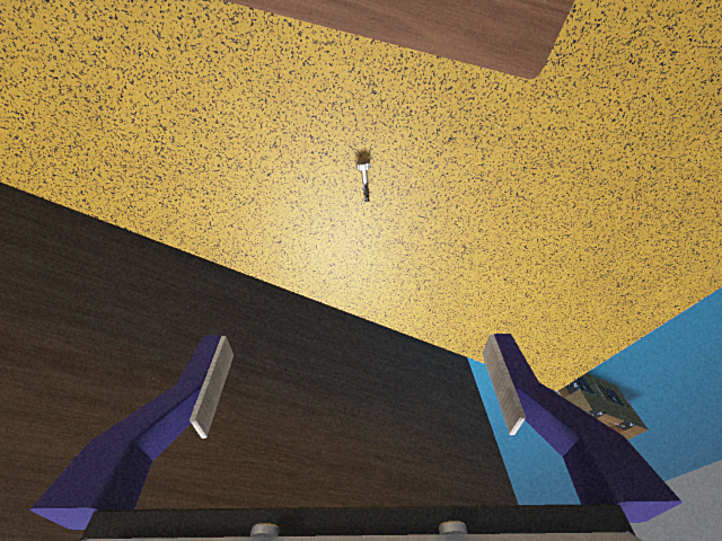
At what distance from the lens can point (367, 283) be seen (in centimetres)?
42.9

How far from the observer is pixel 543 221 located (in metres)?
0.382

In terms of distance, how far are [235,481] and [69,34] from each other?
1.520ft

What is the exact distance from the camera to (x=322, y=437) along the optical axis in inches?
19.65

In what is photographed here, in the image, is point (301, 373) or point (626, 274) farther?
point (301, 373)

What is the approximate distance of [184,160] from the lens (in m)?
0.325

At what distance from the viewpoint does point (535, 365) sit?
0.552m

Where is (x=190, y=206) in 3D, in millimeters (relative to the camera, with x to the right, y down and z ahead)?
(-179, -67, 355)

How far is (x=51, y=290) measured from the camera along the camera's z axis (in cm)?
45.2

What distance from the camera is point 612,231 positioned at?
394mm

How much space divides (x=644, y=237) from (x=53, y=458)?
685 mm

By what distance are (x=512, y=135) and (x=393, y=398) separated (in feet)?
1.579

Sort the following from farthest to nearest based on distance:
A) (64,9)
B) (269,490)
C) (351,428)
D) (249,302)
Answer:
(249,302)
(351,428)
(269,490)
(64,9)

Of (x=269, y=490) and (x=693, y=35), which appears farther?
(x=269, y=490)

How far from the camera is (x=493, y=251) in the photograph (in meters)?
0.406

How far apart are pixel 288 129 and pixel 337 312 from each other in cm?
46.2

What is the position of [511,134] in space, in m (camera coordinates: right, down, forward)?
(0.143, -0.129, 0.321)

